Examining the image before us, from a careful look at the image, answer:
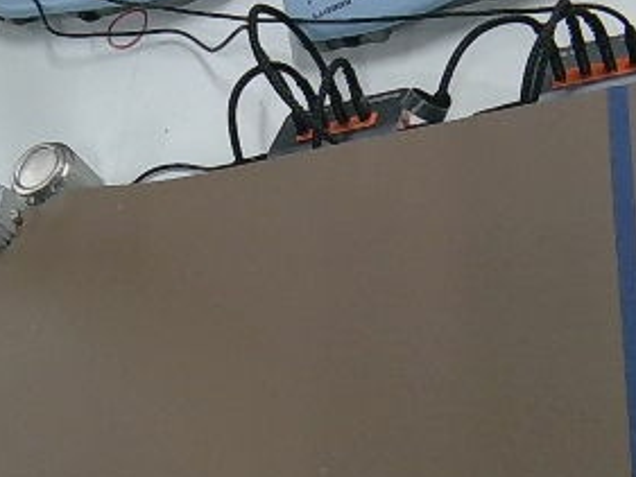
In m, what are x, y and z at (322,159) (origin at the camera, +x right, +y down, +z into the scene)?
(0.002, -0.045, 0.597)

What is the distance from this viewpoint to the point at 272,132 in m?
0.765

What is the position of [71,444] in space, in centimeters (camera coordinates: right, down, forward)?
(-13.5, 11.2, 56.3)

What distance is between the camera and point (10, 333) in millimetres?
625

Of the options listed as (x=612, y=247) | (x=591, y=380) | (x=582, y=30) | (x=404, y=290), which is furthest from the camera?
(x=582, y=30)

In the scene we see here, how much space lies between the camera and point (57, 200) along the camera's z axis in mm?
668

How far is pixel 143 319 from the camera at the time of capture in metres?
0.587

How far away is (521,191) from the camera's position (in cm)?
53.2

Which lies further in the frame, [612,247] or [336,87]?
[336,87]

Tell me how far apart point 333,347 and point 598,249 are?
0.137 meters

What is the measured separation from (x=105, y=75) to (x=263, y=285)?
0.391 m

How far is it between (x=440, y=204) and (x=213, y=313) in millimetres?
136

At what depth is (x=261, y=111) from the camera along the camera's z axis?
2.565 ft

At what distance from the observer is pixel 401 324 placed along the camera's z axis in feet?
1.704

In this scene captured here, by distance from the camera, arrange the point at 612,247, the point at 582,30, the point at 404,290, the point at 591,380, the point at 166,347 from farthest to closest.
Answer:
the point at 582,30 > the point at 166,347 > the point at 404,290 > the point at 612,247 > the point at 591,380

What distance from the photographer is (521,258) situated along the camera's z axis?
51.2 centimetres

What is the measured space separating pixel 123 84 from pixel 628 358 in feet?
1.756

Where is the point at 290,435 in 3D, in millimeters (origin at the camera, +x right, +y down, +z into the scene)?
(-13, 97, 511)

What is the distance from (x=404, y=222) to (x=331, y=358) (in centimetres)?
8.3

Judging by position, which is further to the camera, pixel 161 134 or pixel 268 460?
pixel 161 134

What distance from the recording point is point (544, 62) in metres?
0.600

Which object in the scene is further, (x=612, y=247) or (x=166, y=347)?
(x=166, y=347)

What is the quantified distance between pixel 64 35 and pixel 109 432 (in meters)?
0.495
